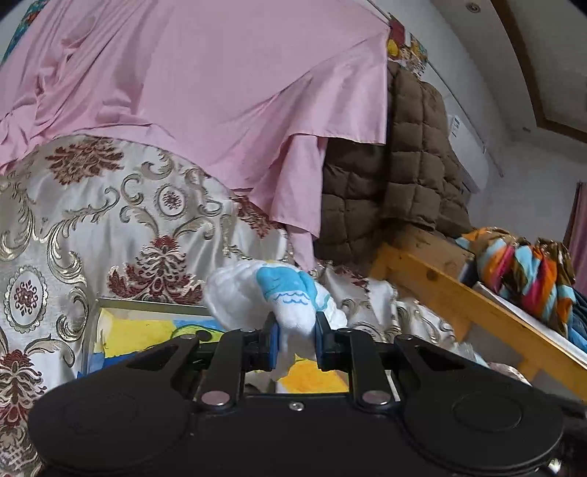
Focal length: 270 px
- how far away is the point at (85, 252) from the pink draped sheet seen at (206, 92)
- 61.6 centimeters.
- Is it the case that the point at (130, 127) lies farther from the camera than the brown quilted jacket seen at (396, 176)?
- No.
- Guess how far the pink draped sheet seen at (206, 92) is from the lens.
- 67.6 centimeters.
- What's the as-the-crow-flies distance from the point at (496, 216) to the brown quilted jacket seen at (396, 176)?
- 230.9 centimeters.
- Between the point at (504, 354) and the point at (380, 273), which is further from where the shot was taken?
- The point at (380, 273).
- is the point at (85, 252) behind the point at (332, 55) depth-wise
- No.
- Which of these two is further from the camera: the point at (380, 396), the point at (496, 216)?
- The point at (496, 216).
